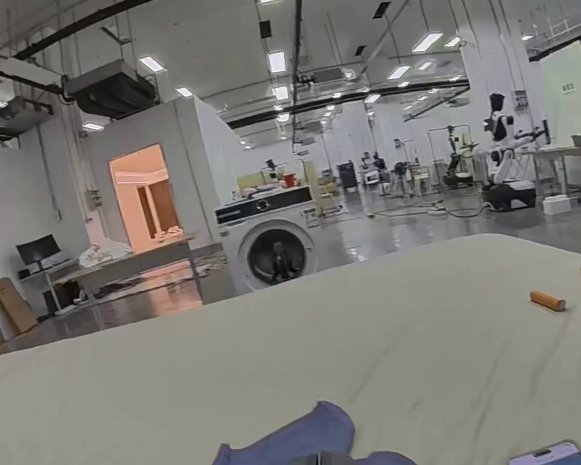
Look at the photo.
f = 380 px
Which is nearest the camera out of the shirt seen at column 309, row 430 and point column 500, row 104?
The shirt seen at column 309, row 430 is closer to the camera.
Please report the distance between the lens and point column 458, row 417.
Estimated at 36.2 cm.
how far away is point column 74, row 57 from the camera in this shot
Looks like 640.9 cm.
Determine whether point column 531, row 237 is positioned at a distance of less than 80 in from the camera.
No.
